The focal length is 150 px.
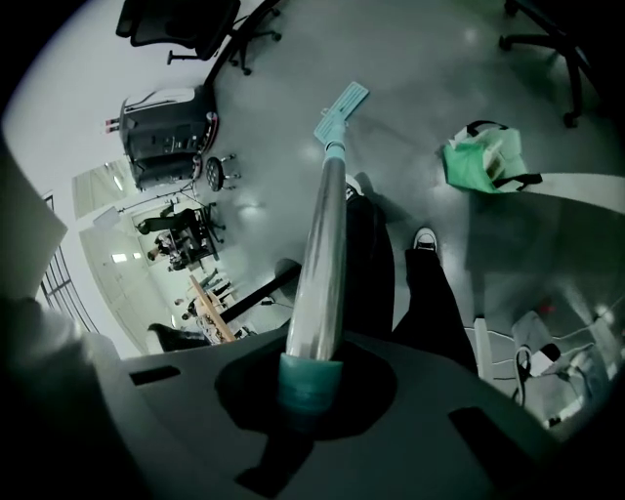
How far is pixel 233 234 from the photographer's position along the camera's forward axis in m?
1.82

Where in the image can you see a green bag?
(483, 157)

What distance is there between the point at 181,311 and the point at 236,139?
232.59 inches

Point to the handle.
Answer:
[322, 235]

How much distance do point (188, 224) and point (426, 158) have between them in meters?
2.45

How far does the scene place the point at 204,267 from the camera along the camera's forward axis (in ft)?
17.93

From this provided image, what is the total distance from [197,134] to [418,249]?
2.22m

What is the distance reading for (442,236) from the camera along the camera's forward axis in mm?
537

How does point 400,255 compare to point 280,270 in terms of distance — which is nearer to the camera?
point 400,255

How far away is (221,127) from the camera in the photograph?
116.4 centimetres

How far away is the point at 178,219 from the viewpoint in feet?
5.08

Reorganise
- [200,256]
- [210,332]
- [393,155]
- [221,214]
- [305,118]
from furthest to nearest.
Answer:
1. [200,256]
2. [221,214]
3. [210,332]
4. [305,118]
5. [393,155]

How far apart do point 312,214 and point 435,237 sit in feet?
2.28

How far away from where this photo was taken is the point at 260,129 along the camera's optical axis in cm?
90.0

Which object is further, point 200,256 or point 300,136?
point 200,256

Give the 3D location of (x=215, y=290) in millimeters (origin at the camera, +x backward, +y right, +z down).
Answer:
(-3689, -2801, 1123)

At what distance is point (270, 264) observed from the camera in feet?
4.98

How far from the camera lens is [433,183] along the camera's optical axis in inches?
19.25

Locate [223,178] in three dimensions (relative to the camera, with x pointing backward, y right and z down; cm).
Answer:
(-116.3, -83.8, -68.1)
